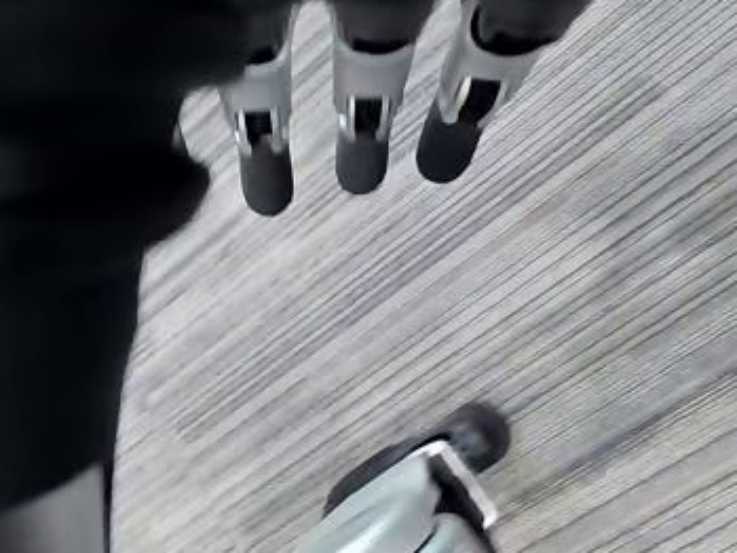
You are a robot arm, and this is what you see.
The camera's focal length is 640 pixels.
- the spot at pixel [165, 279] distance from the spot at pixel [347, 456] (mm): 235
- the spot at pixel [685, 446] distance from the spot at pixel [425, 330] (mm): 207
- the spot at pixel [657, 150] distance from the spot at pixel [425, 300] (mm): 202
